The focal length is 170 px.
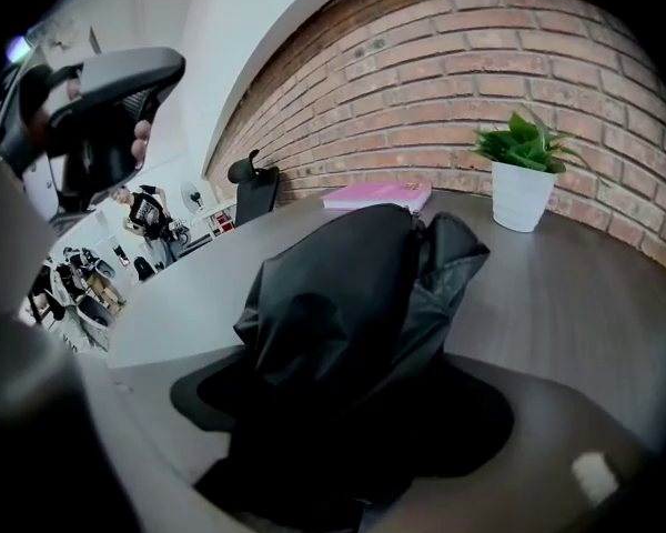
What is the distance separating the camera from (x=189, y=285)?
244 mm

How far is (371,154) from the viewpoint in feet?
1.54

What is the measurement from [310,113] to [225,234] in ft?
1.85

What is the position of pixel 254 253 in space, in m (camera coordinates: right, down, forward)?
(-0.142, -0.023, 0.286)

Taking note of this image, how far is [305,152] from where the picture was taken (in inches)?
26.01

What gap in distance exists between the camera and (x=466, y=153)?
0.29 m

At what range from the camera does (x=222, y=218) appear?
1458 millimetres

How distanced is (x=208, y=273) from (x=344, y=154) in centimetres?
56.8

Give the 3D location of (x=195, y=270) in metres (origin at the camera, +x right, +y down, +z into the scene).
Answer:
(-0.288, 0.008, 0.294)

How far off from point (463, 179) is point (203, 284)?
1.961ft

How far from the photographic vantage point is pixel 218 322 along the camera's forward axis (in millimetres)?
157

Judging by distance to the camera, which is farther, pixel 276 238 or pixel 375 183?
pixel 375 183

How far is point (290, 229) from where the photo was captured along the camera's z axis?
350 mm

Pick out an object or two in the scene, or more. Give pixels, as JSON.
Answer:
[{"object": "umbrella", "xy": [352, 297]}]

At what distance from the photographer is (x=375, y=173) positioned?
50.1 cm

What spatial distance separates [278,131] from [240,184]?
49.9 centimetres

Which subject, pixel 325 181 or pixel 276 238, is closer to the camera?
pixel 276 238

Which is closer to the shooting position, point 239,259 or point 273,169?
point 239,259
